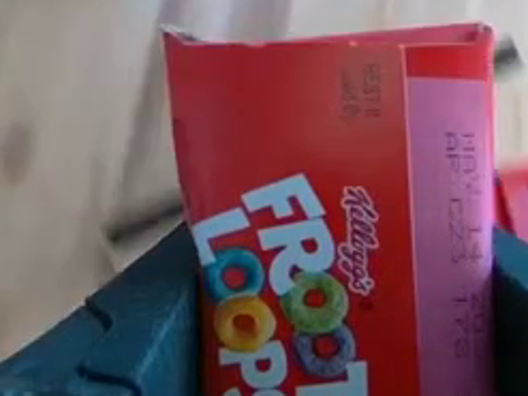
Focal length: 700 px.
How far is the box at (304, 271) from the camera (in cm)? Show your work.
Actual span ≈ 3.4 cm
Edge pixels: (201, 274), (489, 268)
Apparent span = √((489 - 201)² + (274 - 268)²) = 288 px
Depth = focal length × actual span / apparent span = 700 × 3.4 / 288 = 8.3 cm
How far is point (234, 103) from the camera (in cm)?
8.4
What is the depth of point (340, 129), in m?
0.083
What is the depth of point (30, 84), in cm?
43.7
